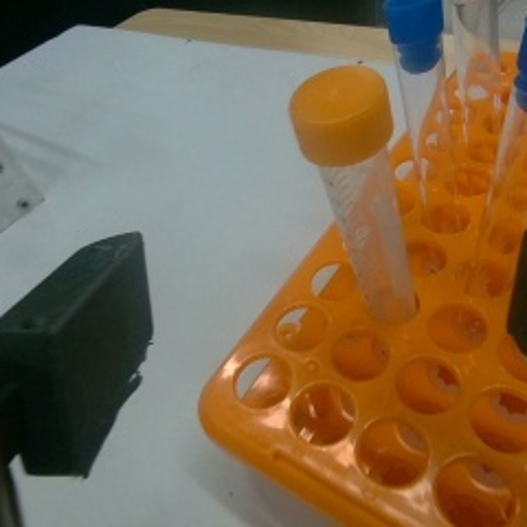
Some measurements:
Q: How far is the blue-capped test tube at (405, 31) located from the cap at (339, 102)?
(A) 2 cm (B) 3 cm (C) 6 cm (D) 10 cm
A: (C) 6 cm
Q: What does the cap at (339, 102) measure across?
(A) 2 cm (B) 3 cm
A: (A) 2 cm
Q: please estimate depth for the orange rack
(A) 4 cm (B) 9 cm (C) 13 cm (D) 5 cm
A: (C) 13 cm
